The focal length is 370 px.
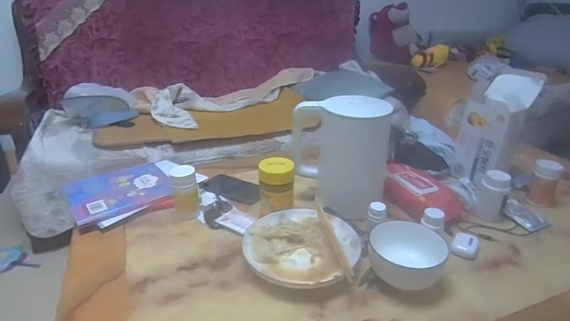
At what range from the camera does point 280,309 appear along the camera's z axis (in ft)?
1.87

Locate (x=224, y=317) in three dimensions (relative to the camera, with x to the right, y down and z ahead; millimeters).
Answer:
(-89, 231, 548)

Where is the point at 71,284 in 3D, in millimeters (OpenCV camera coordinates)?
(-342, 198, 602)

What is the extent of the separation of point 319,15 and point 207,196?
4.744ft

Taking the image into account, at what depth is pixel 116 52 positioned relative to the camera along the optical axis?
1.69m

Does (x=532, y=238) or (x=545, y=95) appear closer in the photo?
(x=532, y=238)

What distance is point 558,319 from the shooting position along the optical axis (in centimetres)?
56.0

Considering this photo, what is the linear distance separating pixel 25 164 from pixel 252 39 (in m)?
1.13

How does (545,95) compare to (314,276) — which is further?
(545,95)

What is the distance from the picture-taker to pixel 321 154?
79.6 cm

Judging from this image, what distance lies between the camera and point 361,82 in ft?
6.24

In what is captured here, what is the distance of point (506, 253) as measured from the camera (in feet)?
2.29

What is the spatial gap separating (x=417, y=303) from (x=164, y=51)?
1.57 metres

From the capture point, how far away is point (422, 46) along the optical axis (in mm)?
2410

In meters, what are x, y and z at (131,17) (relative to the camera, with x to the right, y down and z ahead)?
(-0.697, -0.650, 1.699)

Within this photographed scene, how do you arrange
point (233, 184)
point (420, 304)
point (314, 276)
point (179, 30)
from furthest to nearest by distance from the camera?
point (179, 30) → point (233, 184) → point (314, 276) → point (420, 304)

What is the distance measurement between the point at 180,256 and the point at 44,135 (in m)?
0.97

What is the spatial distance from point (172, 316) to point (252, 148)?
984mm

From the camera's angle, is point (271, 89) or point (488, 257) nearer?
point (488, 257)

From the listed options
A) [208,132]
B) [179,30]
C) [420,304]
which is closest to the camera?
[420,304]

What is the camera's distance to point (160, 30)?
174.7 centimetres

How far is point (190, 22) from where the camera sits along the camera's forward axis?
1.76 meters

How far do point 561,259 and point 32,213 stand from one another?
59.65 inches
